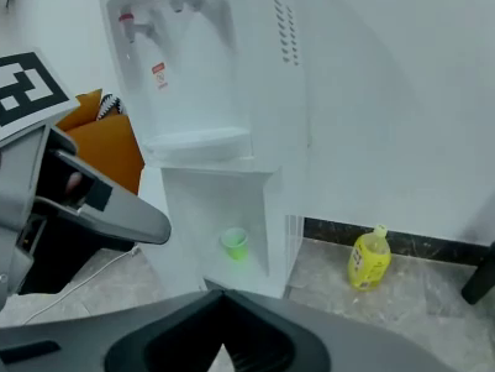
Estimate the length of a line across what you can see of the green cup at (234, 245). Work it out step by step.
Physical size ≈ 8.8 cm
Edge pixels: (234, 228), (234, 258)
Size in pixels = 258 − 228 = 30 px
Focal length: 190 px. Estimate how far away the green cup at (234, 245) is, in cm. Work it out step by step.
Depth = focal length × physical size ÷ size in pixels = 190 × 8.8 ÷ 30 = 55.7 cm
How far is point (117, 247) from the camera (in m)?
0.136
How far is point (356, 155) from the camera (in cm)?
41.8
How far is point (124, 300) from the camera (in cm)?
53.6
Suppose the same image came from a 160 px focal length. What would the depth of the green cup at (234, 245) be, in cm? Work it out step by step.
Depth = focal length × physical size ÷ size in pixels = 160 × 8.8 ÷ 30 = 46.9 cm
